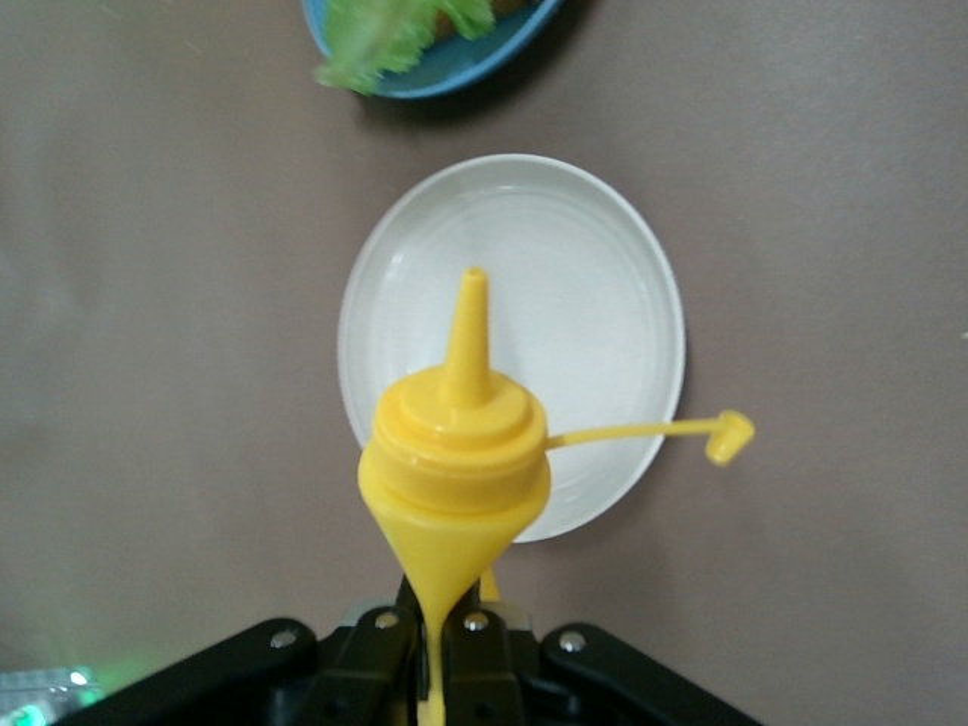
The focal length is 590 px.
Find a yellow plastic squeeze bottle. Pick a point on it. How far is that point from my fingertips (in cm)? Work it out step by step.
Where the fingertips would meet: at (449, 578), depth ~ 16.4 cm
Yellow plastic squeeze bottle: at (456, 475), depth ~ 12.1 cm
Forward = object depth - fingertip depth = 12.1 - 16.4 = -4.3 cm
Right of the fingertips ~ 0.4 cm
Down from the fingertips ~ -3.7 cm
Straight-line distance = sqrt(forward**2 + right**2 + down**2) = sqrt((-4.3)**2 + 0.4**2 + (-3.7)**2) = 5.7 cm
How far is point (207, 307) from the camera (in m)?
0.47
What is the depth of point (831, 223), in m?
0.25
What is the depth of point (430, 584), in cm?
12.9
